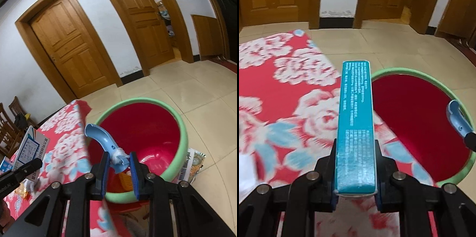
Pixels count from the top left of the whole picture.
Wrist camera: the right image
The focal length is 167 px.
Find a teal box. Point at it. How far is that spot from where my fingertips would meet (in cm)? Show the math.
Where the fingertips would meet: pixel (358, 144), depth: about 13.1 cm
Teal box: pixel (356, 123), depth: about 9.2 cm
Forward = object depth - fingertip depth = 9.2 - 13.1 = -3.9 cm
Right of the fingertips: about -0.1 cm
Down from the fingertips: about -2.3 cm
Straight-line distance = sqrt(forward^2 + right^2 + down^2) = sqrt((-3.9)^2 + (-0.1)^2 + (-2.3)^2) = 4.5 cm
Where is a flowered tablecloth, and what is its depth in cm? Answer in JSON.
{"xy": [257, 90], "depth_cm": 21.2}
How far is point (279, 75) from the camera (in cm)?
23.8
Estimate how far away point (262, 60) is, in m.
0.259
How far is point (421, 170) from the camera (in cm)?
17.1
